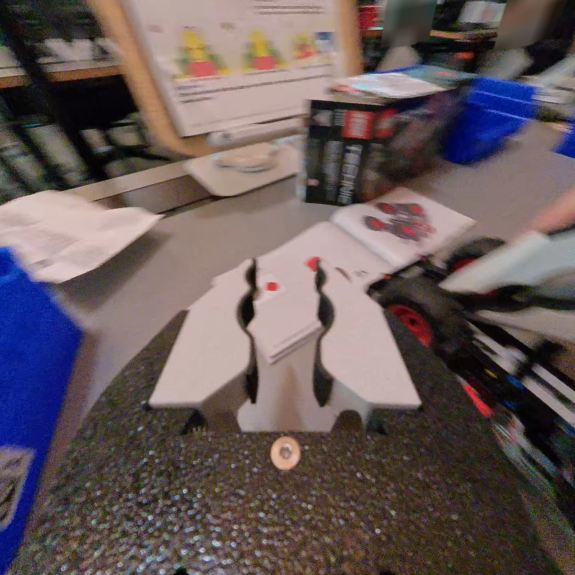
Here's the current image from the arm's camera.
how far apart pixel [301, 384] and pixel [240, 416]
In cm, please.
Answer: Roughly 5.9 centimeters in a straight line.
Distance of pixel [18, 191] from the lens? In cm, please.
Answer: The camera is 140.5 centimeters from pixel [18, 191].
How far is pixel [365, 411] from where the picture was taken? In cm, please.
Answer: 6.5 centimeters from the camera.
